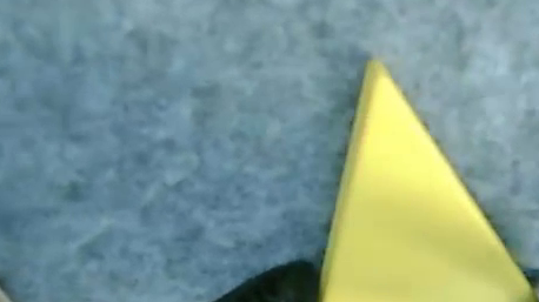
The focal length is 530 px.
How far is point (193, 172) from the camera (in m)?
0.099
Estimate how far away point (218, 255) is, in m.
0.109
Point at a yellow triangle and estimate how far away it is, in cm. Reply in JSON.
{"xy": [411, 267], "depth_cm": 10.5}
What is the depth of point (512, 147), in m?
0.100
